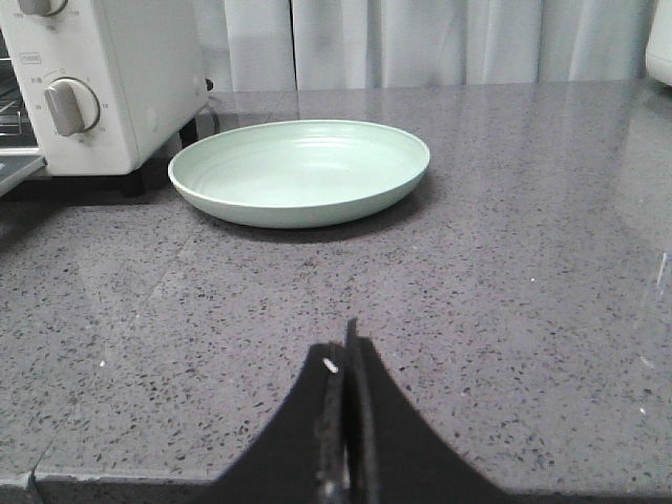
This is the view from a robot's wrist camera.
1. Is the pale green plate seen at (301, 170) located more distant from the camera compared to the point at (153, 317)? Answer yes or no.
yes
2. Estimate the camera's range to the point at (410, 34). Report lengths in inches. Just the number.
27.3
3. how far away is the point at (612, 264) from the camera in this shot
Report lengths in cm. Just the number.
29.3
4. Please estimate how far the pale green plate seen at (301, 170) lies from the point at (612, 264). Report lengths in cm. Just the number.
24.2
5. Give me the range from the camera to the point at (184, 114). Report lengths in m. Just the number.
0.471
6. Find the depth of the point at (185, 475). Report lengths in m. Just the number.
0.182
